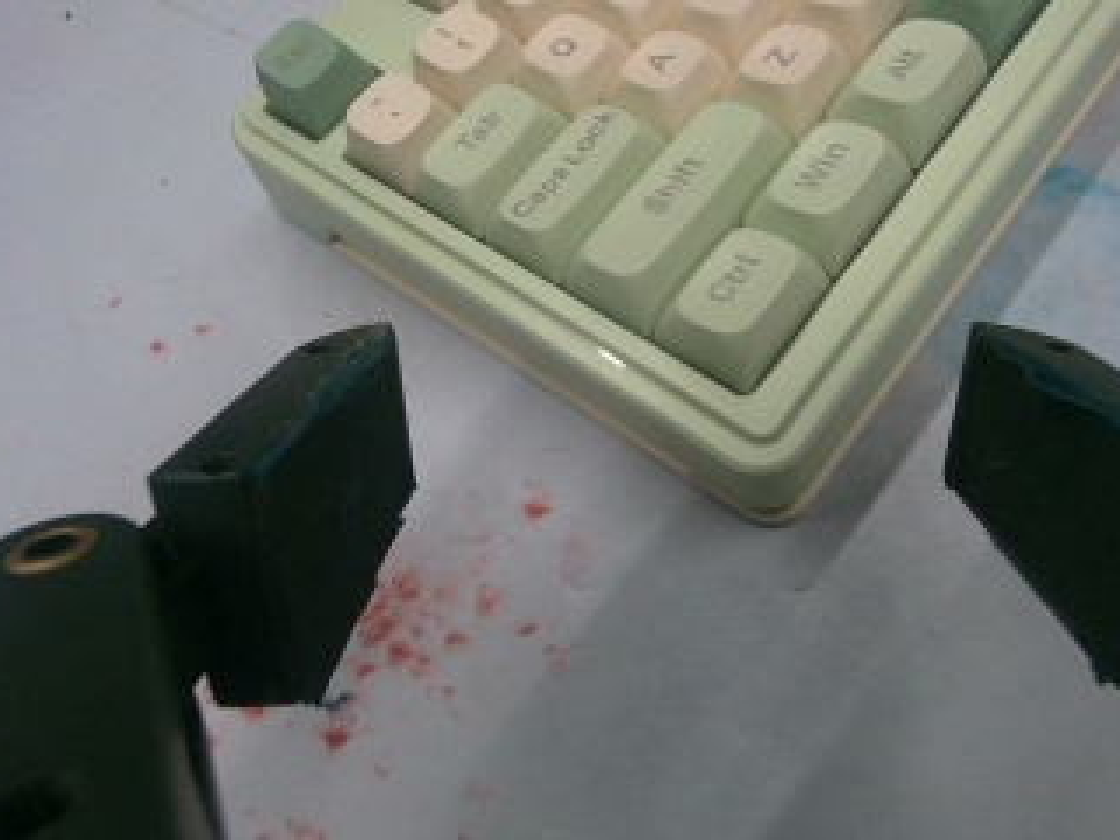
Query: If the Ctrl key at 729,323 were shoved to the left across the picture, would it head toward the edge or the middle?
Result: the middle
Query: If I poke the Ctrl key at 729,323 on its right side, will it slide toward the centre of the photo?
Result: yes
